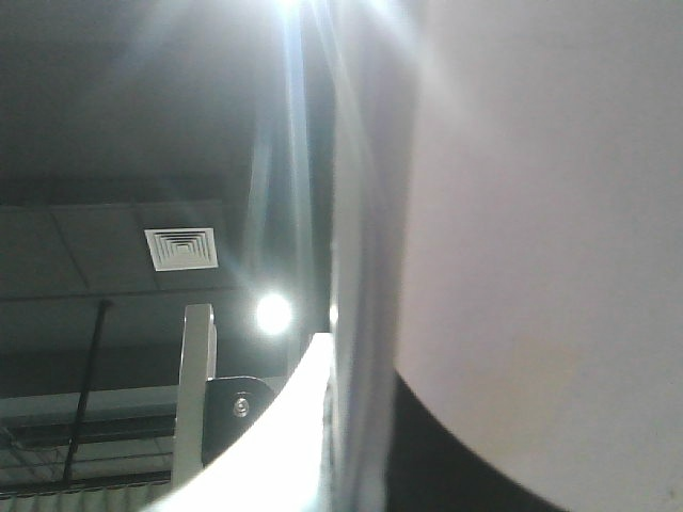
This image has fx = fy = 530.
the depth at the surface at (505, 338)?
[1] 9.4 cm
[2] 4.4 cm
1

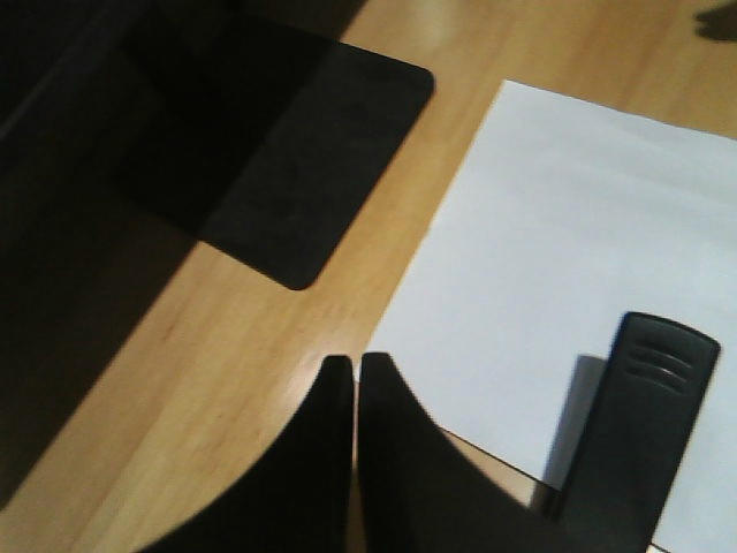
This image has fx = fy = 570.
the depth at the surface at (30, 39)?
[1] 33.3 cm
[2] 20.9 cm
2

